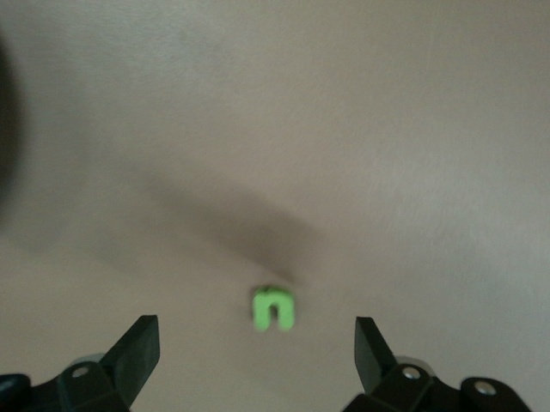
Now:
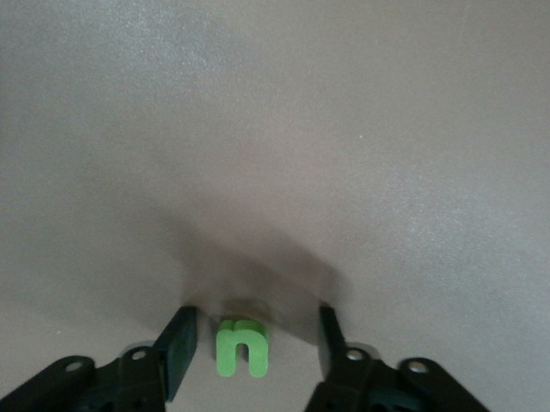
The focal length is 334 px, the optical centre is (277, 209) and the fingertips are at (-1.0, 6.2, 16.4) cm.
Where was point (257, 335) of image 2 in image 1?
[284, 298]
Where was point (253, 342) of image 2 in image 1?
[282, 303]
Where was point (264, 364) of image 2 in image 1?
[290, 319]
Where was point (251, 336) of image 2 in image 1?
[279, 299]
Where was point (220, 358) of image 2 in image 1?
[257, 317]
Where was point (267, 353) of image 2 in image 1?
[292, 311]
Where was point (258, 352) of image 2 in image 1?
[285, 311]
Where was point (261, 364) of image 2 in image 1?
[288, 320]
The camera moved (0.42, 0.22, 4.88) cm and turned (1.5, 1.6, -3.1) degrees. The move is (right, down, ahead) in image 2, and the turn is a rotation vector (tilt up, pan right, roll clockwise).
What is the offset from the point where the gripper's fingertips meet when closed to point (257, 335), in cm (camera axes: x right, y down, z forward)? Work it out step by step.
Match in image 1: (284, 298)
Lens distortion: small
Without the rotation = (284, 298) rotated by (-1.5, -1.6, 3.1) degrees = (270, 307)
Parallax in y = 307 - 335 = -28 px
Pixels from centre = 307 - 209 = 98 px
Depth = (focal length * move down - pixels from centre * move ahead) / parallax = (334 * 0.22 - 98 * 4.88) / (-28) = (73.48 - 478.24) / (-28) = -404.76 / (-28) = 14.5 cm
Right of the camera = (x - centre x) * depth / focal length = (257 - 277) * 14.5 / 334 = -0.9 cm
Down from the camera = (y - centre y) * depth / focal length = (335 - 209) * 14.5 / 334 = 5.5 cm
Offset = (right, down, depth) - fingertips = (-0.9, 5.5, 14.5) - (-1.0, 6.2, 16.4) = (0.1, -0.7, -1.9) cm
Would closing now pinch that exact spot? yes
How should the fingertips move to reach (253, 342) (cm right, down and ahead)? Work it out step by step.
Match in image 1: (282, 303)
Lens distortion: small
Without the rotation = (282, 303) rotated by (-1.5, -1.6, 3.1) degrees = (267, 312)
Parallax in y = 312 - 342 = -30 px
Pixels from centre = 312 - 209 = 103 px
Depth = (focal length * move down - pixels from centre * move ahead) / parallax = (334 * 0.22 - 103 * 4.88) / (-30) = (73.48 - 502.64) / (-30) = -429.16 / (-30) = 14.3 cm
Right of the camera = (x - centre x) * depth / focal length = (253 - 277) * 14.3 / 334 = -1.0 cm
Down from the camera = (y - centre y) * depth / focal length = (342 - 209) * 14.3 / 334 = 5.7 cm
Offset = (right, down, depth) - fingertips = (-1.0, 5.7, 14.3) - (-1.0, 6.2, 16.4) = (0.0, -0.5, -2.1) cm
Would closing now pinch that exact spot? yes
